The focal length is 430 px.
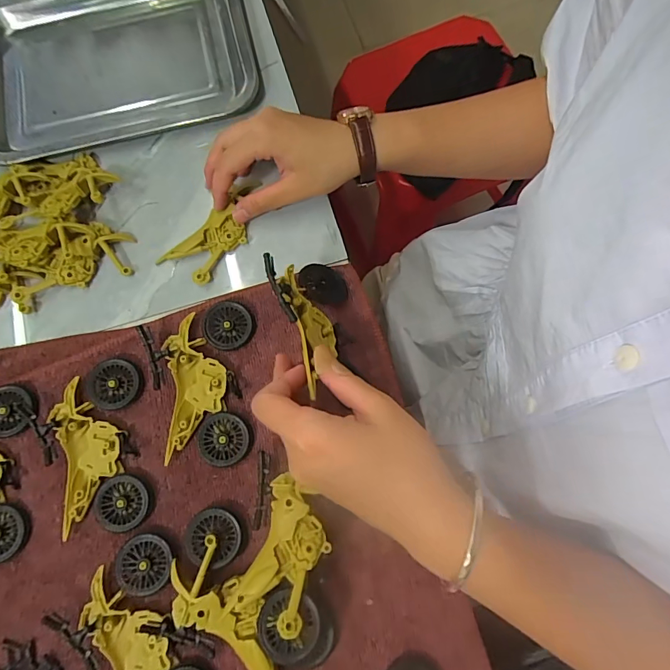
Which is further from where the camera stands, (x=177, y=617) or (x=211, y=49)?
(x=211, y=49)

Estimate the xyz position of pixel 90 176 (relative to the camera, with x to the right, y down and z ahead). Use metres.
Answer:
(-0.198, -0.129, 0.340)

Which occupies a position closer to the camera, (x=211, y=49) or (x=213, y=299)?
(x=213, y=299)

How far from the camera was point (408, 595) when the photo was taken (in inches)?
11.57

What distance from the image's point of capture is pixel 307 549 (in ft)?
0.910

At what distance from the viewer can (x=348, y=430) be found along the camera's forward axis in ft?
0.732

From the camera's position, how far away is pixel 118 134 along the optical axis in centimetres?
36.2

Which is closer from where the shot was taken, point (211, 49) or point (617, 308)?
point (617, 308)

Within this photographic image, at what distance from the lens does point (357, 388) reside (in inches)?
9.79

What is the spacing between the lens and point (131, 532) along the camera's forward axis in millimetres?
298

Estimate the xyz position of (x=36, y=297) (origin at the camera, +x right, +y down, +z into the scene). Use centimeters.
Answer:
(-24.3, -3.1, 34.7)

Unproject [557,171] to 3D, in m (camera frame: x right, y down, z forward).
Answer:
(0.114, -0.084, 0.218)

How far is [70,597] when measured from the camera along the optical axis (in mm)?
293

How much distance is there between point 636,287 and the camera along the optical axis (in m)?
0.188

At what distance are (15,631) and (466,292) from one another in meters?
0.432

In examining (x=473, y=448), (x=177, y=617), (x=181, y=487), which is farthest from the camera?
(x=473, y=448)

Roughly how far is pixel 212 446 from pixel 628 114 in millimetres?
305

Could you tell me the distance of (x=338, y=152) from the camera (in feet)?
1.022

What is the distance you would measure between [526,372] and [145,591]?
28.3 cm

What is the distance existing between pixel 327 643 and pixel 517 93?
420 mm

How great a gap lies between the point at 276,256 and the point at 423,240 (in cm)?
18.8

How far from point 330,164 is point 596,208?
185mm

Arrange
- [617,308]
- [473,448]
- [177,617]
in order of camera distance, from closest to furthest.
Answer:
[617,308] < [177,617] < [473,448]
